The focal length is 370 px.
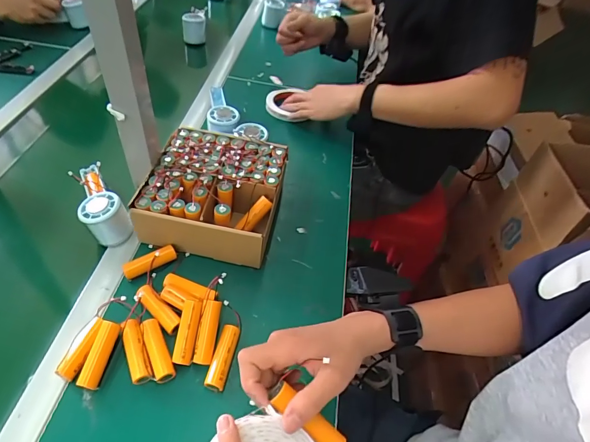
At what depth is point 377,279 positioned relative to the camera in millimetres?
405

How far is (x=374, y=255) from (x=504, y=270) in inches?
29.95

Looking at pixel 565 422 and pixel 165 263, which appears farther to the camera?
pixel 165 263

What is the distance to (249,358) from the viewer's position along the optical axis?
0.31 m

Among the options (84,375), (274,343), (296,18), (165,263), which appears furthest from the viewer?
(296,18)

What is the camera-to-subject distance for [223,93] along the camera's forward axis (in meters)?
0.77

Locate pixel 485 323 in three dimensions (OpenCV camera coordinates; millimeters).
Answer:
(194, 106, 408)

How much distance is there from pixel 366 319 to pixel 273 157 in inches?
11.64

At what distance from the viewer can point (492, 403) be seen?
1.271ft

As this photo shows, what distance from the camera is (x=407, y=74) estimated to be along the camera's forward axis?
0.70 metres

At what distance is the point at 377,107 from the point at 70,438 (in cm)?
62.3

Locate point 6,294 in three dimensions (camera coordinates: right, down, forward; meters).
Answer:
(-0.788, 0.201, 0.947)

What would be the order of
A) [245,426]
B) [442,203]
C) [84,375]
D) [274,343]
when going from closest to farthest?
[245,426]
[274,343]
[84,375]
[442,203]

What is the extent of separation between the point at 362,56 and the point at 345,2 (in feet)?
1.44

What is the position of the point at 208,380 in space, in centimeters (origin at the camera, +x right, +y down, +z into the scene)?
(-9.5, 17.5, 40.2)

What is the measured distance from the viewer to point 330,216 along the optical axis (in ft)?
2.01

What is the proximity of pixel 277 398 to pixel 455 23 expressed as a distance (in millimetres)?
618

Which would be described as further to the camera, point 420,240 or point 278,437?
point 420,240

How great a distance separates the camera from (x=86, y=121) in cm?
118.9

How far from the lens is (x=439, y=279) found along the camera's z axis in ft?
3.65

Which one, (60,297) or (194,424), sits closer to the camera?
(194,424)

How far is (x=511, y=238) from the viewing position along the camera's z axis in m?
0.80

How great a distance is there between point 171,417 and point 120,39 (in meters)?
0.41
